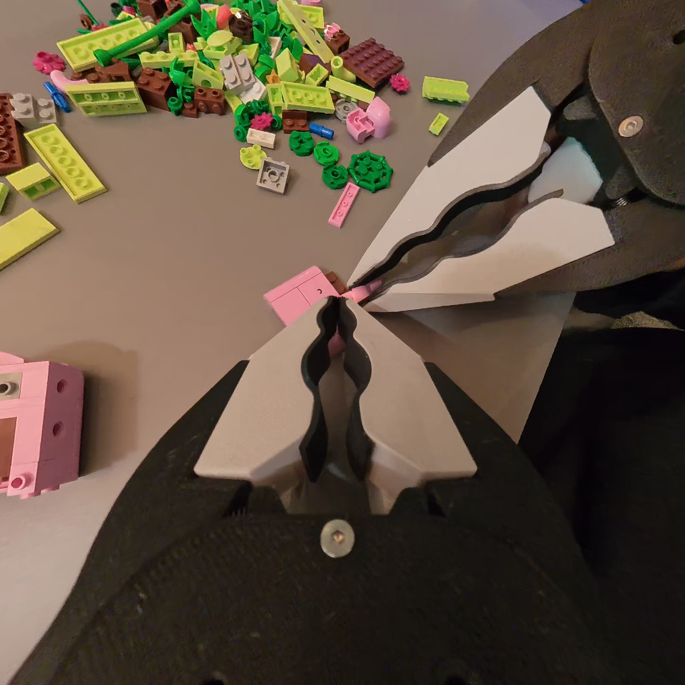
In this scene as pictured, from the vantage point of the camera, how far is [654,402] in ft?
0.48

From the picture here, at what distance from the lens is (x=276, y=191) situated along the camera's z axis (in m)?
0.17

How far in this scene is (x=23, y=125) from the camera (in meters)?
0.15

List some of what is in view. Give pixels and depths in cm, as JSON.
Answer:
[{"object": "pink strip plate", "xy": [344, 203], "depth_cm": 17.6}, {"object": "larger pink brick build", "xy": [37, 426], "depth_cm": 10.1}, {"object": "small pink brick assembly", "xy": [296, 293], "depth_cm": 14.8}]

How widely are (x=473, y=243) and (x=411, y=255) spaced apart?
0.151 feet

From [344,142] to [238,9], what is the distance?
0.365ft

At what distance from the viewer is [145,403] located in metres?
0.13

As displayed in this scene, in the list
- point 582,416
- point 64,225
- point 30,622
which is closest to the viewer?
point 30,622

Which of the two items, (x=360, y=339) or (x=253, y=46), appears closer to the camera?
(x=360, y=339)

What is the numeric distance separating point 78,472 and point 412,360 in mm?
145

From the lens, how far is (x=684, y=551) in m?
0.12

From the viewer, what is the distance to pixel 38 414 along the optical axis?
0.10m

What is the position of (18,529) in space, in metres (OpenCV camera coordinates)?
(-0.128, 0.074, 0.113)

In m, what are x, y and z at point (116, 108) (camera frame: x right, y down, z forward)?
(-0.129, -0.133, 0.164)

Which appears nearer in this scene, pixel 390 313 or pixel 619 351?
pixel 390 313

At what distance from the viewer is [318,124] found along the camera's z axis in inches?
7.49

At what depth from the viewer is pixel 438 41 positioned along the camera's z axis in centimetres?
23.3

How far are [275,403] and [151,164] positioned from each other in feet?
0.56
